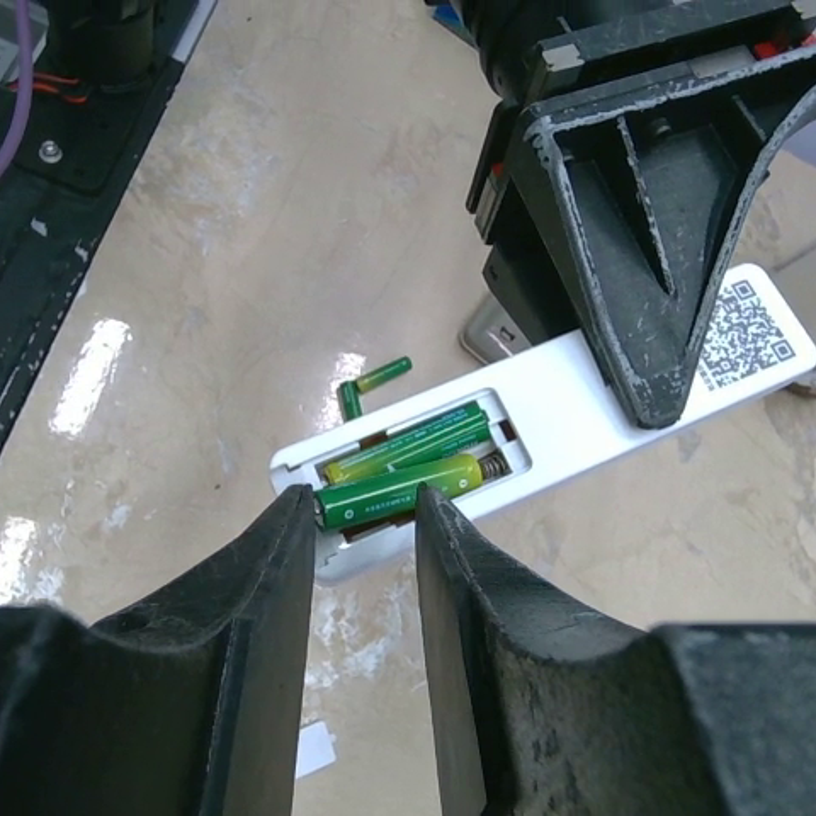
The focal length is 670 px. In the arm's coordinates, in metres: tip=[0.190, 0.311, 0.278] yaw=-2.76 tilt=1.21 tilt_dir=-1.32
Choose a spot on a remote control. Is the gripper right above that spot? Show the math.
Remote control: pixel (561, 402)
Going straight down, the gripper lands at: (352, 505)
Gap right in the image ≈ 0.052 m
Gap up in the image ≈ 0.028 m
Image right, in the arm's axes = (cos(yaw), sin(yaw)) = (cos(-2.76), sin(-2.76)) = (-0.928, -0.372)
Image up, in the arm's axes = (-sin(yaw), cos(yaw)) = (0.372, -0.928)
Move = gap right · image right + gap up · image up = 0.052 · (-0.928, -0.372) + 0.028 · (0.372, -0.928) = (-0.038, -0.045) m
Target = tip + move = (0.190, 0.311) + (-0.038, -0.045) = (0.152, 0.266) m
Distance to move = √((-0.038)² + (-0.045)²) = 0.059 m
Lined up (within 0.02 m)? 0.059 ≥ 0.02, so no
